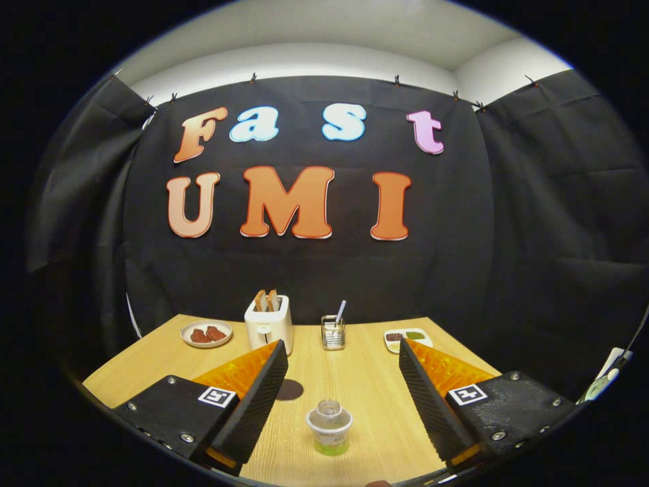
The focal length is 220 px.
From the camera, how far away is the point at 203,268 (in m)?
0.865

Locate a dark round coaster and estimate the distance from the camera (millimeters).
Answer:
(289, 389), 416 millimeters

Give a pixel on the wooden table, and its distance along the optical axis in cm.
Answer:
(351,385), 42.5 cm

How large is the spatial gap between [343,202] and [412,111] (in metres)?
0.631

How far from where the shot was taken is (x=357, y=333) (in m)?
0.717

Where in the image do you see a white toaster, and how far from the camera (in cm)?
(268, 323), 53.9 cm

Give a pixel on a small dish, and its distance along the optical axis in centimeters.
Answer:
(415, 334), 63.3 centimeters

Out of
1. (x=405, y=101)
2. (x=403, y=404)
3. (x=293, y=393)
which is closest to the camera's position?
(x=403, y=404)

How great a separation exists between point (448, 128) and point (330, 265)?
0.924m

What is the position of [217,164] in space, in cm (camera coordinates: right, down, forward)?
(-47.8, -39.9, 84.1)

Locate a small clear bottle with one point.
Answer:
(329, 427)

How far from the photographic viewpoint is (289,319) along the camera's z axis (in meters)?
0.634

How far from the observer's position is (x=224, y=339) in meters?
0.622

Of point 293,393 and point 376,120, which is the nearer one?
point 293,393

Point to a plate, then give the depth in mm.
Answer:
(206, 333), 648 mm

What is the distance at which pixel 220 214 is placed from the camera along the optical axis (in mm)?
840

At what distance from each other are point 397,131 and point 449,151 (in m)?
0.264

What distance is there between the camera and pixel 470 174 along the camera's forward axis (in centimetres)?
80.4

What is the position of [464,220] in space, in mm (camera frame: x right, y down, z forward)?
(588, -118, 805)

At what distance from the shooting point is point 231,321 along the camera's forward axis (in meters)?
0.830

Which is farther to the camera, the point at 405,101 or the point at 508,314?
the point at 405,101

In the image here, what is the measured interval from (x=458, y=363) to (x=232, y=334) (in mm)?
803

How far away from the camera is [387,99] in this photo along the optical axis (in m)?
0.804
